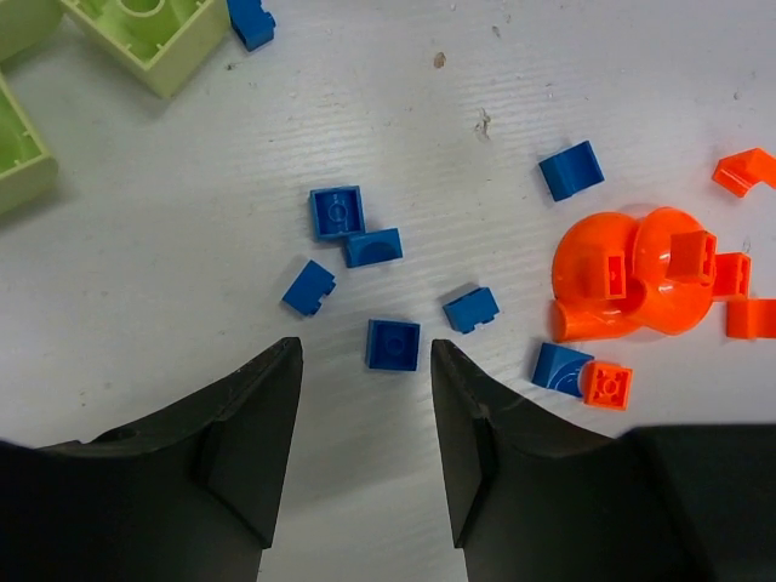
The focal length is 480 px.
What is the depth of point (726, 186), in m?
0.188
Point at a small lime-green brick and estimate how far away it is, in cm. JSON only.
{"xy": [160, 39], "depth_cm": 13.2}
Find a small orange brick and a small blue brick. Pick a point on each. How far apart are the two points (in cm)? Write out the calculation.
Small orange brick: at (604, 381), depth ≈ 17.5 cm
Small blue brick: at (572, 170), depth ≈ 17.1 cm
Offset in the image plane ≈ 7.8 cm
Depth offset = 17.5 − 17.1 = 0.4 cm
Straight-line distance = √(offset in the image plane² + depth offset²) = √(7.8² + 0.4²) = 7.8 cm
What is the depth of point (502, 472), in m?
0.066
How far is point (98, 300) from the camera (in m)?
0.145
